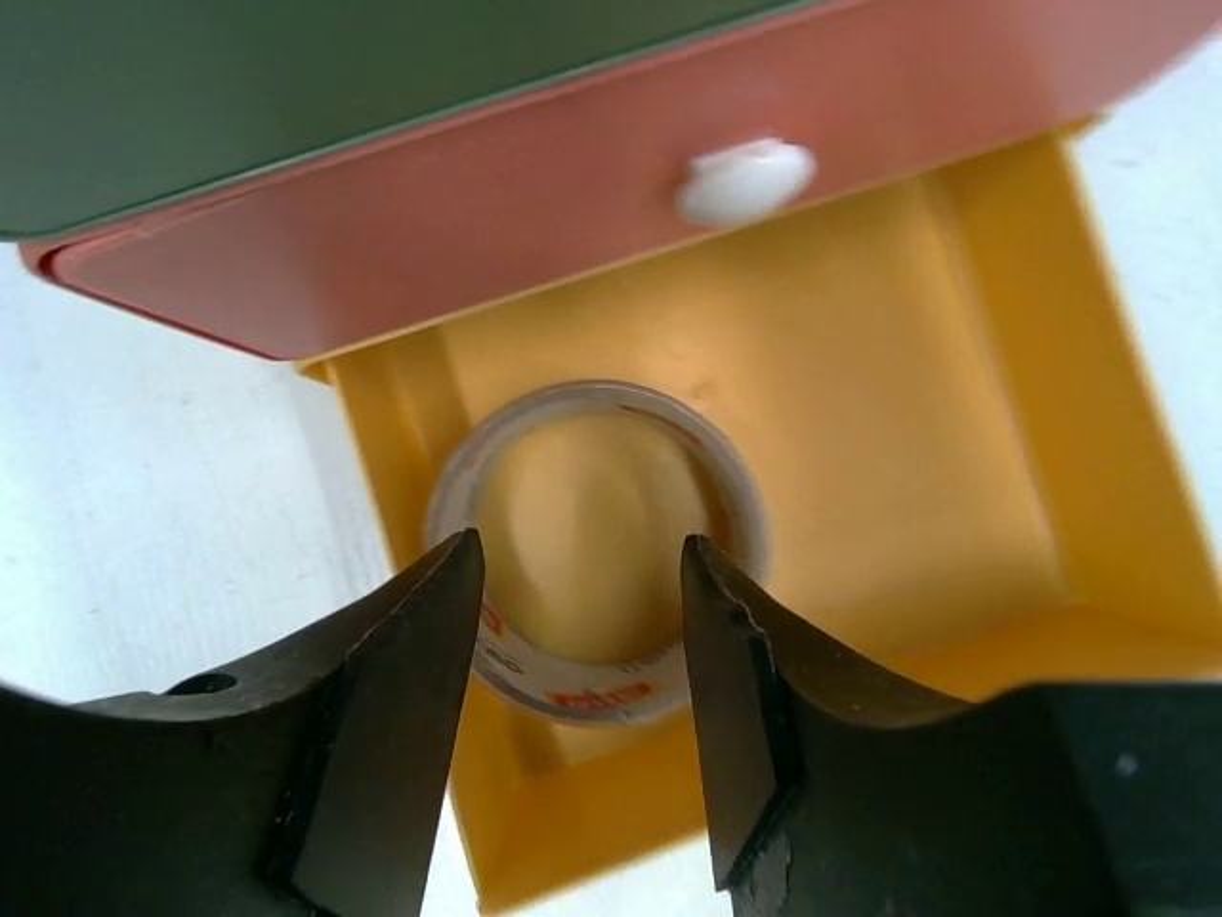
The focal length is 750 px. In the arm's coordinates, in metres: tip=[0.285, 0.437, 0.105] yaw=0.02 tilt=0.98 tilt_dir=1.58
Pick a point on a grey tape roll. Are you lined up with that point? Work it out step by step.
Grey tape roll: pixel (583, 684)
Going straight down, the gripper lands at: (588, 549)
Gap right in the image ≈ -0.001 m
Gap up in the image ≈ -0.038 m
Image right, in the arm's axes = (cos(yaw), sin(yaw)) = (cos(0.02), sin(0.02)) = (1.000, 0.020)
Image up, in the arm's axes = (-sin(yaw), cos(yaw)) = (-0.020, 1.000)
Move = gap right × image right + gap up × image up = -0.001 × (1.000, 0.020) + (-0.038) × (-0.020, 1.000) = (0.000, -0.038) m
Goal = tip + move = (0.285, 0.437) + (0.000, -0.038) = (0.285, 0.399) m
Length of the move = √(0.000² + (-0.038)²) = 0.038 m
Lined up (within 0.02 m)? 0.038 ≥ 0.02, so no
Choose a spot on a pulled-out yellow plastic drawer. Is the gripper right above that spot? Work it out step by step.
Pulled-out yellow plastic drawer: pixel (898, 363)
Going straight down, the gripper lands at: (588, 549)
Gap right in the image ≈ 0.095 m
Gap up in the image ≈ 0.058 m
Image right, in the arm's axes = (cos(yaw), sin(yaw)) = (cos(0.02), sin(0.02)) = (1.000, 0.020)
Image up, in the arm's axes = (-sin(yaw), cos(yaw)) = (-0.020, 1.000)
Move = gap right × image right + gap up × image up = 0.095 × (1.000, 0.020) + 0.058 × (-0.020, 1.000) = (0.094, 0.060) m
Goal = tip + move = (0.285, 0.437) + (0.094, 0.060) = (0.379, 0.497) m
Length of the move = √(0.094² + 0.060²) = 0.112 m
Lined up (within 0.02 m)? 0.112 ≥ 0.02, so no
